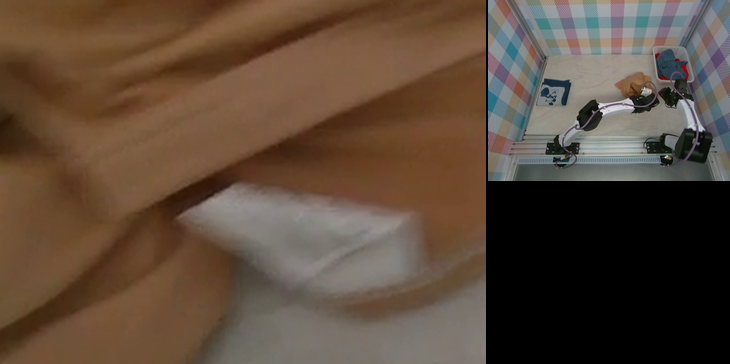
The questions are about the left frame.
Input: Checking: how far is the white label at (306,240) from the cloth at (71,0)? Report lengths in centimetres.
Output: Around 5.4 centimetres, point to point.
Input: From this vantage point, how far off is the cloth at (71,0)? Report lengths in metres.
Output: About 0.119 metres.
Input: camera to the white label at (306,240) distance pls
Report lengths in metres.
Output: The depth is 0.143 metres.
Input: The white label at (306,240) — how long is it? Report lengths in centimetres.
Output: Roughly 4.0 centimetres.
